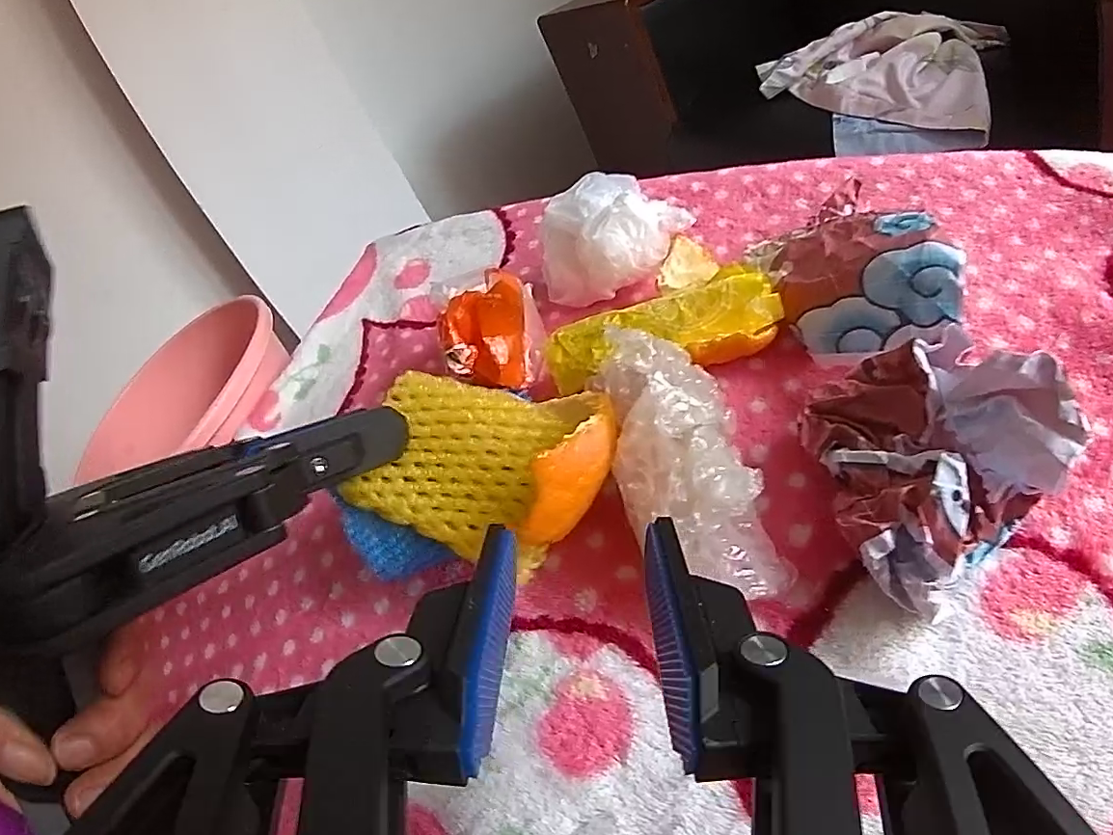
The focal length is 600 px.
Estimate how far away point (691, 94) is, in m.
0.747
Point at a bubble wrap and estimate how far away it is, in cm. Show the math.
Pixel: (679, 467)
Endpoints: (619, 487), (734, 447)
Apparent size = sqrt((734 - 619)**2 + (487 - 447)**2) = 122 px
Real size ~ 3.5 cm
Distance = focal length * real size / apparent size = 600 * 3.5 / 122 = 17.2 cm
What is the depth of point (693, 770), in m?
0.067
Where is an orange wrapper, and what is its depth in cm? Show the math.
Pixel: (491, 328)
Endpoints: (439, 323), (542, 333)
Apparent size = sqrt((542 - 439)**2 + (333 - 323)**2) = 103 px
Real size ~ 4.2 cm
Distance = focal length * real size / apparent size = 600 * 4.2 / 103 = 24.5 cm
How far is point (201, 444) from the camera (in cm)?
30.4
